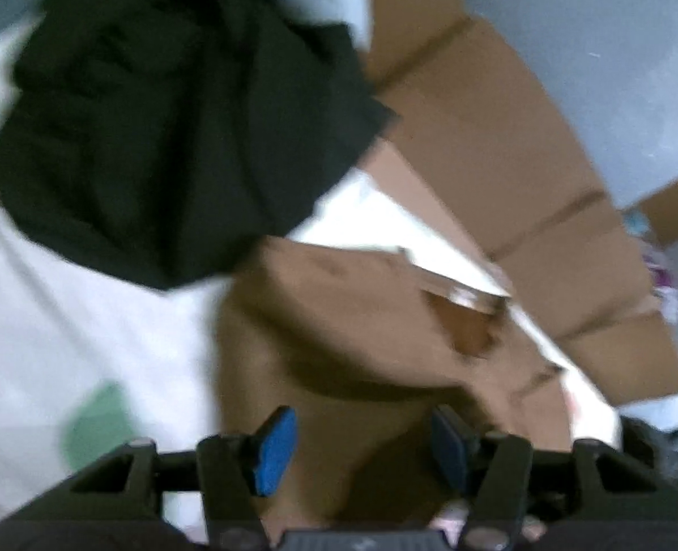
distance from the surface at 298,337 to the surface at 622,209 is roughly 562mm
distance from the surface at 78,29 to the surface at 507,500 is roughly 269mm
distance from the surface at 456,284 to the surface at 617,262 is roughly 300mm
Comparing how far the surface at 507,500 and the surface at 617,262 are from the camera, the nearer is the surface at 507,500.
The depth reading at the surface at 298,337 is 239mm.
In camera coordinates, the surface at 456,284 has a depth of 407mm.
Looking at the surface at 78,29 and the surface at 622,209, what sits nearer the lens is the surface at 78,29.
